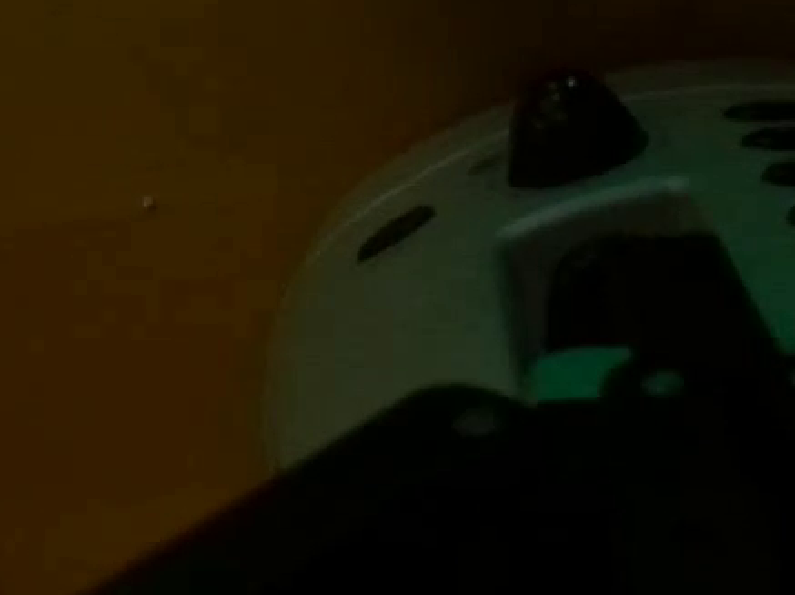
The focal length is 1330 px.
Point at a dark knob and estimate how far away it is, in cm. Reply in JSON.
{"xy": [570, 137], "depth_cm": 22.3}
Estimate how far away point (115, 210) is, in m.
0.305
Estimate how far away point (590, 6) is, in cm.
28.9
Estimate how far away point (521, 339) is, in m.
0.197
